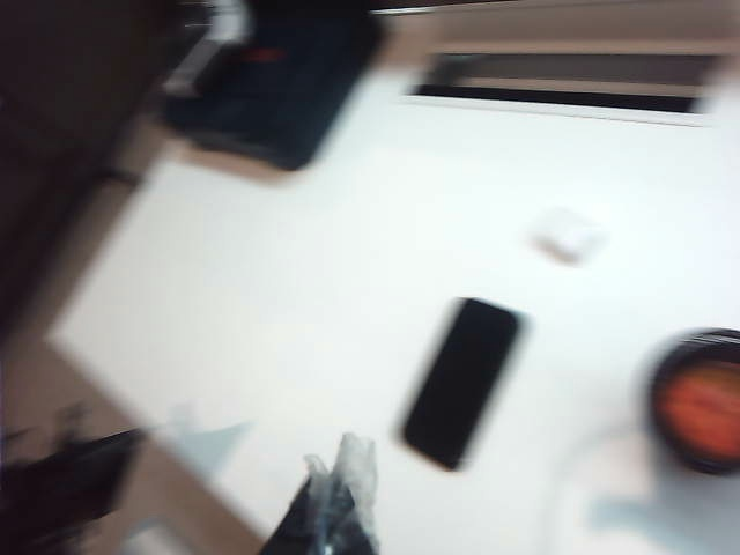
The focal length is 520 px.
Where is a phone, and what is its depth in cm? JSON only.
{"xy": [466, 369], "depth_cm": 52.2}
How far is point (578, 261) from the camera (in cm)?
51.8
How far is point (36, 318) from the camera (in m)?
2.121
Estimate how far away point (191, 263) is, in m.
0.852
